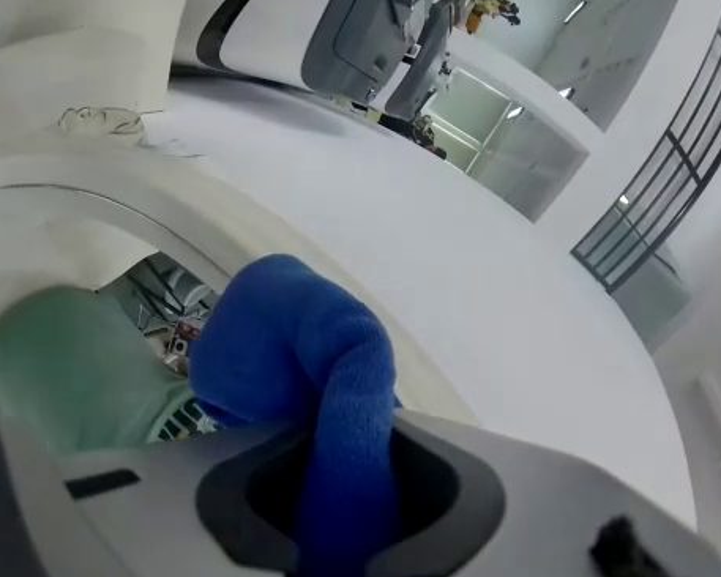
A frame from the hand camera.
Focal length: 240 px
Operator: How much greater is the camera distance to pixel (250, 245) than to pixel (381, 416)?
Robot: Pixel (250, 245) is farther by 60 mm.
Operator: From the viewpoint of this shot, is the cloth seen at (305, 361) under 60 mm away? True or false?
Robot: false
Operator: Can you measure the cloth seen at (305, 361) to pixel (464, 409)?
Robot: It comes to 94 mm.
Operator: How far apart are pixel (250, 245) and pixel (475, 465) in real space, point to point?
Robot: Roughly 155 mm.
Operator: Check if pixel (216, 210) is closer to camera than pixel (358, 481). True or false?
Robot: false
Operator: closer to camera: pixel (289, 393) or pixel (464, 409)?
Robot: It looks like pixel (289, 393) is nearer.
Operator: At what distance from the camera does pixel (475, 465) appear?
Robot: I'd say 57 mm.
